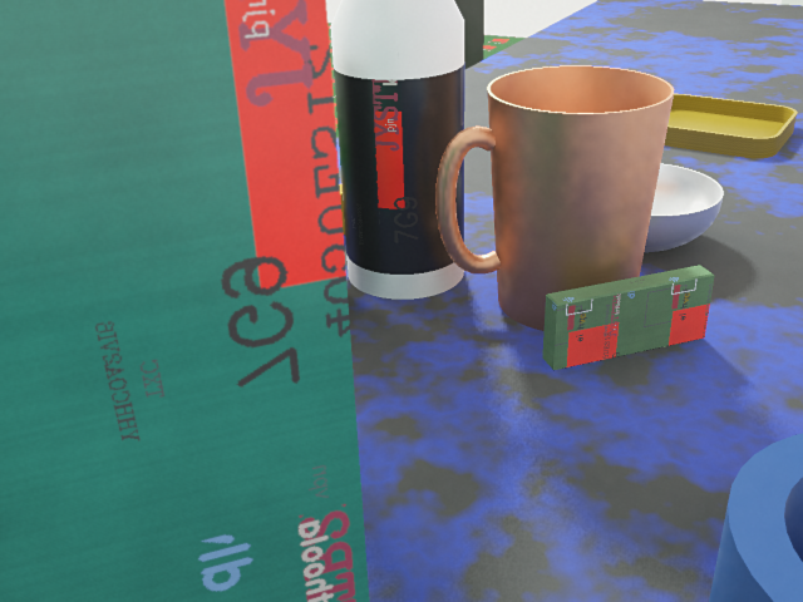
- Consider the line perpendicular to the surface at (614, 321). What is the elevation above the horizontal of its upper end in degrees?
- 0°
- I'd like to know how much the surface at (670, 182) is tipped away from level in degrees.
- 76°
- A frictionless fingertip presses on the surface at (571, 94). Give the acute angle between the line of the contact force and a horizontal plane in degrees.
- 4°
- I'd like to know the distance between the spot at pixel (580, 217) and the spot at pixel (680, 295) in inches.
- 2.4 inches
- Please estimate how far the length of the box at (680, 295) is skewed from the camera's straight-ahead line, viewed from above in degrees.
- 73°
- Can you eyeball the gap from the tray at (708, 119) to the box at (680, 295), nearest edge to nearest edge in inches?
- 10.8 inches
